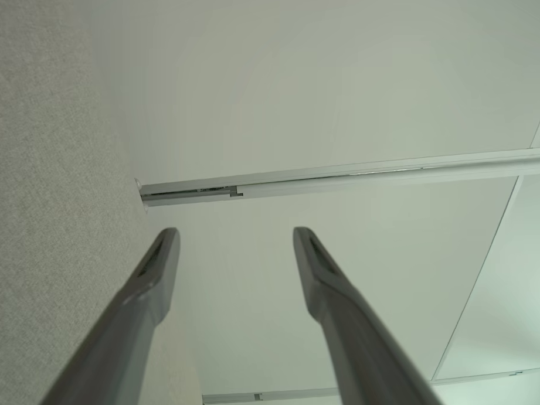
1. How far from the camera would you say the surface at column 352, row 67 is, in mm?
It's 661 mm away.
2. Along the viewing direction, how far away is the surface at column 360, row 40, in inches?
Looks like 25.0 in.
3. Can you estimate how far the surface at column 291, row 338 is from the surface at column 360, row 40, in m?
The distance is about 0.998 m.
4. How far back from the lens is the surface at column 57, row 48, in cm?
Roughly 23.3 cm from the viewpoint.
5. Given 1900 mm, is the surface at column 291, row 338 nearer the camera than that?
yep
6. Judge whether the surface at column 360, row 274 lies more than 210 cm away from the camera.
nope
